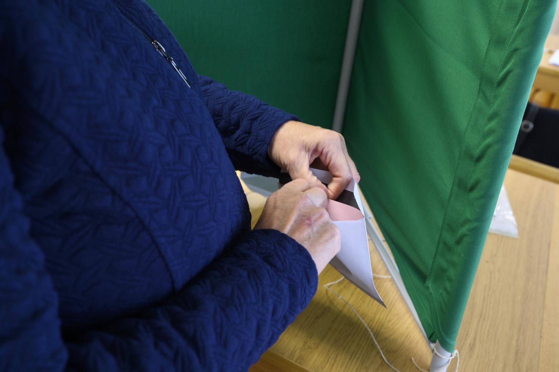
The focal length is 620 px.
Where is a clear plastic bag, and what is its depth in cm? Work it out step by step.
Pixel: (503, 217)
Edges: (501, 187), (505, 236)
Size in pixels = sqrt((505 - 501)**2 + (236 - 187)**2) = 49 px
True size ~ 10.0 cm
Depth = focal length * true size / size in pixels = 620 * 10.0 / 49 = 126.5 cm
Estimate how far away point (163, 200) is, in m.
0.640
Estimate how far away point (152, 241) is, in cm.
63.7
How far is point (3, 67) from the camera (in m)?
0.551
